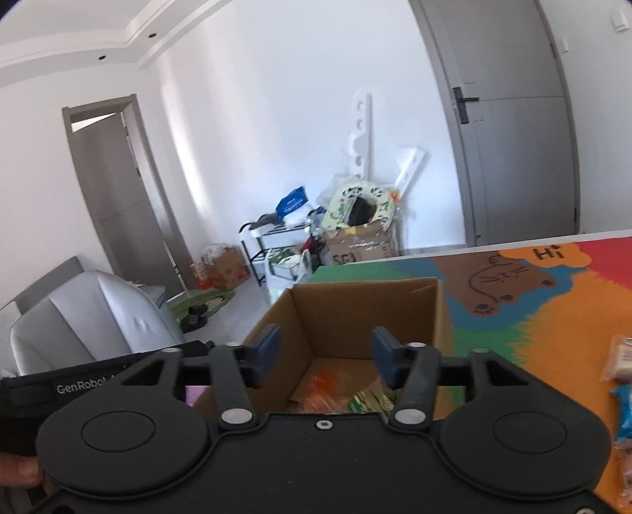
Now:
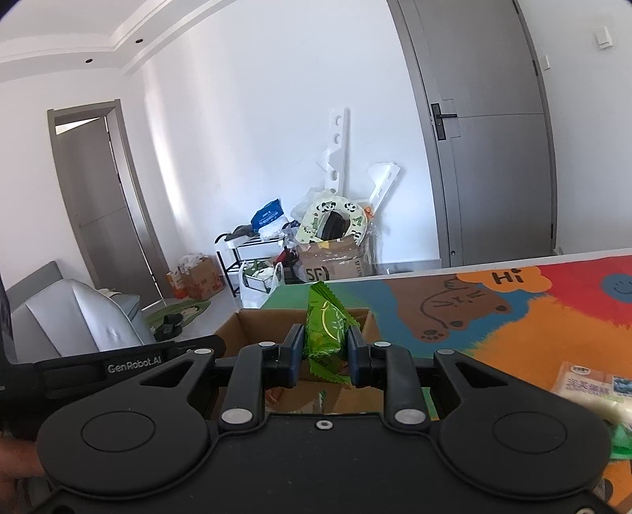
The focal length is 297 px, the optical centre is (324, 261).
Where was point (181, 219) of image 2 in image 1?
[203, 210]
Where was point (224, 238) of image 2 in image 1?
[248, 227]
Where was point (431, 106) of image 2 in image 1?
[453, 89]
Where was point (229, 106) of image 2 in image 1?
[248, 95]
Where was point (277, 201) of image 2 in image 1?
[302, 188]
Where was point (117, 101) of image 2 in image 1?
[133, 96]
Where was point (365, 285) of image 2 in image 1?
[410, 263]
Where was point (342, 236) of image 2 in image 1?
[369, 221]
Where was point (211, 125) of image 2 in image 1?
[231, 115]
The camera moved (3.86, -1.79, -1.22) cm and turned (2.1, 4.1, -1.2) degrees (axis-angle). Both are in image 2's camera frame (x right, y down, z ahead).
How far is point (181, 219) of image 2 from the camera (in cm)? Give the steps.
Same point in image 1: (203, 210)
Lens distortion: too large to triangulate
Estimated depth: about 246.9 cm
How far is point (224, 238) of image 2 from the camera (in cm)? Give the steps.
Same point in image 1: (248, 227)
Lens distortion: small
With the camera's turn undone = (248, 227) rotated by (-2.1, -4.1, 1.2) degrees = (226, 236)
Parallax in x = 226 - 224 = 2 px, too small to triangulate
Estimated depth: about 214.9 cm
